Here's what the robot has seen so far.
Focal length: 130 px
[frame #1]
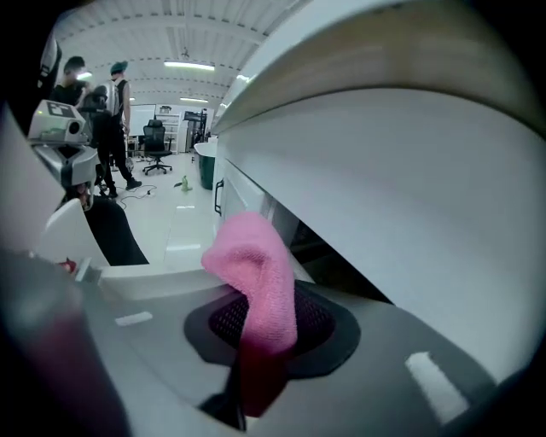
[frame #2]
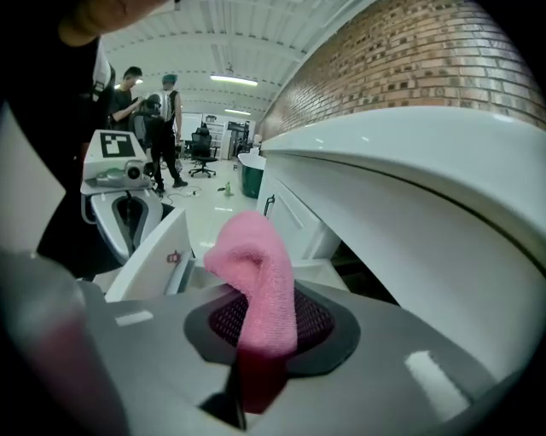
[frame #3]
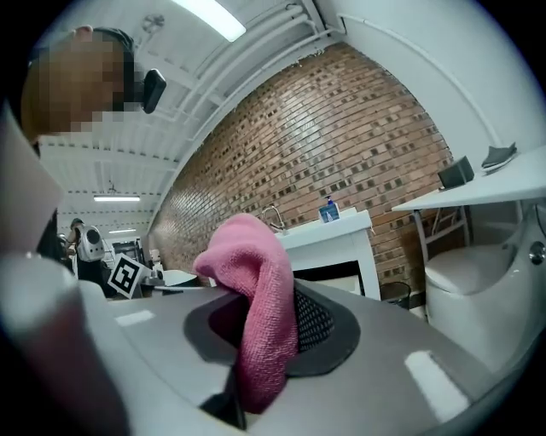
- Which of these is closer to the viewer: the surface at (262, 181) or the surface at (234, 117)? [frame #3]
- the surface at (262, 181)
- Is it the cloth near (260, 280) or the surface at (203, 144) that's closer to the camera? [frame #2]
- the cloth near (260, 280)
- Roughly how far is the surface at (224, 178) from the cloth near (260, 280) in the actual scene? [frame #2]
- around 2959 mm
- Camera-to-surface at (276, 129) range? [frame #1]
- around 116 mm
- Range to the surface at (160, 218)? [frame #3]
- around 3096 mm
